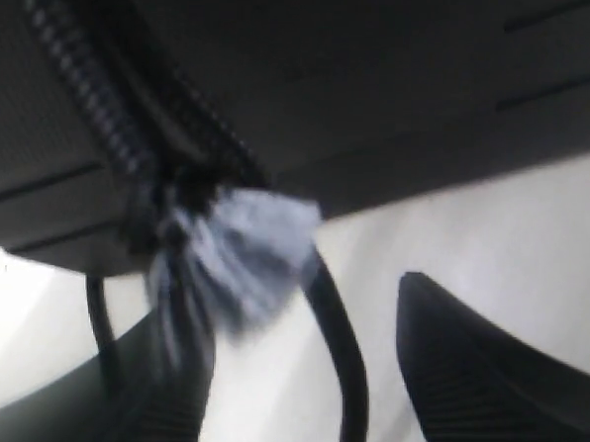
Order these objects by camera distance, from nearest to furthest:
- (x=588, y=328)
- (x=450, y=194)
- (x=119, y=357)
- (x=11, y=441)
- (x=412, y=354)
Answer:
(x=11, y=441) < (x=119, y=357) < (x=412, y=354) < (x=588, y=328) < (x=450, y=194)

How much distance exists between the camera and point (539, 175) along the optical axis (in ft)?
0.663

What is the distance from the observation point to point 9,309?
0.878 feet

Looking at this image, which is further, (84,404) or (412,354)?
(412,354)

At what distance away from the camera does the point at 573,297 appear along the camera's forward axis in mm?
185

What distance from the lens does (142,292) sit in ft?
0.807

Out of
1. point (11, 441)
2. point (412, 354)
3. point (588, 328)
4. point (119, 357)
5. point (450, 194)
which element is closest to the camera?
point (11, 441)

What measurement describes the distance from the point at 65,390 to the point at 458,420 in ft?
0.200

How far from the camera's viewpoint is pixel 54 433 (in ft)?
0.191

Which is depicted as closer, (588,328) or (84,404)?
(84,404)

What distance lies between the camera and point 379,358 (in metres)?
0.196

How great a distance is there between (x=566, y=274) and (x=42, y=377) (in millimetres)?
244

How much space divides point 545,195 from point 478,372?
151 mm

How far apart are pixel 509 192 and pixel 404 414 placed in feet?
0.326

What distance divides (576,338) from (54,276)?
0.246 m

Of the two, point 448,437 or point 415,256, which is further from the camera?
point 415,256

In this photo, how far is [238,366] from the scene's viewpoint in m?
0.218

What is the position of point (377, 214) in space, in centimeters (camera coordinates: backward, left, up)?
(-21.8, -3.7, 0.3)

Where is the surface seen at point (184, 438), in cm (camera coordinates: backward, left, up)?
(-9.9, 2.2, -4.3)

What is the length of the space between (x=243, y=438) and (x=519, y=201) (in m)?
0.151

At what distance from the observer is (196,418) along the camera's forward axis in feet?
0.351

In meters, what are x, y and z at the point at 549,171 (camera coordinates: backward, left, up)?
(-0.201, -0.105, 0.020)

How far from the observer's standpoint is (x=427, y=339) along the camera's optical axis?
0.096 meters
